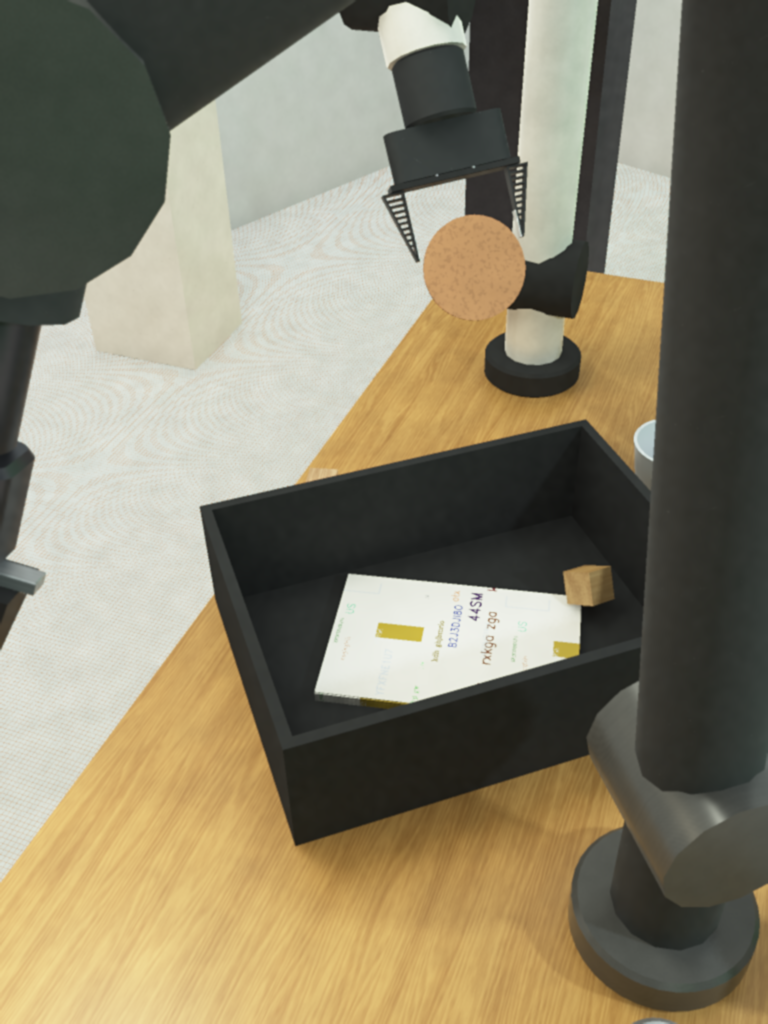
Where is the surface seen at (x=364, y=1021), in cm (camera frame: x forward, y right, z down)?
(72.7, -1.3, 35.0)

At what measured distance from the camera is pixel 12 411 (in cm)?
40.5

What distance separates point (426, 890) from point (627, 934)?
6.03 inches

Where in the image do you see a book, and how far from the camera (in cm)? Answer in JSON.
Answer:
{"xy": [437, 639], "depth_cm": 98.8}

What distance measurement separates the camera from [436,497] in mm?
1060

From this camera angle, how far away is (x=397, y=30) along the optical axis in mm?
904

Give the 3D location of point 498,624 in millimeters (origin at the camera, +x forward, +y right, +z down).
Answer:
(1002, 109, 107)

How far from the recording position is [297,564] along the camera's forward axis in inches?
41.41

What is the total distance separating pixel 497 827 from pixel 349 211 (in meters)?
3.380

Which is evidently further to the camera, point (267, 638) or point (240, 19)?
point (267, 638)

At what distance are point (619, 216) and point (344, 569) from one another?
10.224 feet

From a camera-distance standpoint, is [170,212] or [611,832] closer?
[611,832]

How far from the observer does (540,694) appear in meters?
0.823

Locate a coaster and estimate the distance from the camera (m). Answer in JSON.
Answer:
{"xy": [474, 267], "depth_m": 0.959}

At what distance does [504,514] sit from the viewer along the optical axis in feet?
3.631

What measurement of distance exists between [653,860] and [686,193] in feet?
1.319

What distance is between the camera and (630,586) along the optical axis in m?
1.046

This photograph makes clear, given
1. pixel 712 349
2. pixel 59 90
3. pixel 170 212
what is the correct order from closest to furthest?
pixel 59 90, pixel 712 349, pixel 170 212

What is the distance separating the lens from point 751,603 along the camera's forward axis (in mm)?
510
